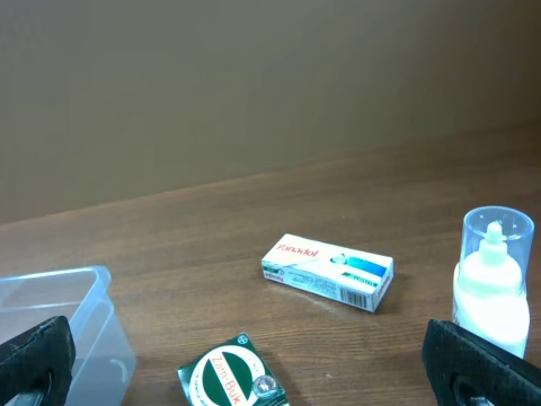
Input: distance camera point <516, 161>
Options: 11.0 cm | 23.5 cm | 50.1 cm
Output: 50.1 cm
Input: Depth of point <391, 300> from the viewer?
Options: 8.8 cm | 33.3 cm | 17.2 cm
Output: 33.3 cm
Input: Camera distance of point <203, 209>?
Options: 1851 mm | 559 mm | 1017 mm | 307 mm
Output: 559 mm
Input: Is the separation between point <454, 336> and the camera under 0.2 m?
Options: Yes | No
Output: Yes
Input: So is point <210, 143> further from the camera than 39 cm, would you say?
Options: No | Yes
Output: Yes
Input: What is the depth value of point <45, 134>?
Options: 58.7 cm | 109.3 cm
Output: 58.7 cm
